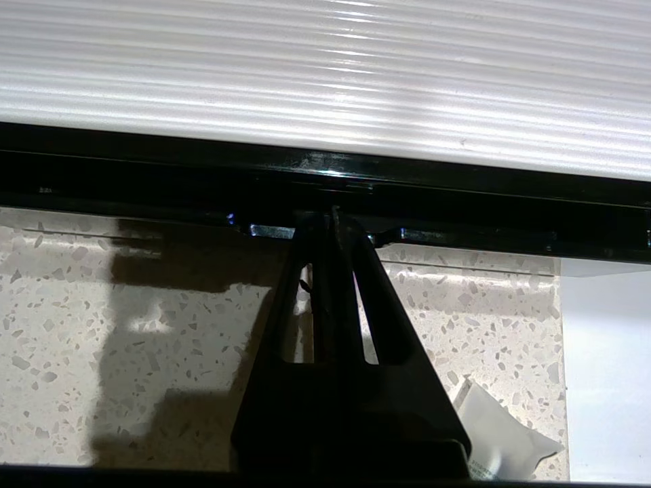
[INFO] the white sachet at pixel column 498, row 440 distance to camera (cm): 15.7
[INFO] the point at column 548, row 110 distance to camera (cm): 11.5
[INFO] the point at column 606, row 175 distance to camera (cm): 11.7
[INFO] the point at column 601, row 348 distance to camera (cm): 34.2
[INFO] the point at column 450, row 97 distance to camera (cm): 11.3
[INFO] the point at column 72, row 28 distance to camera (cm): 10.7
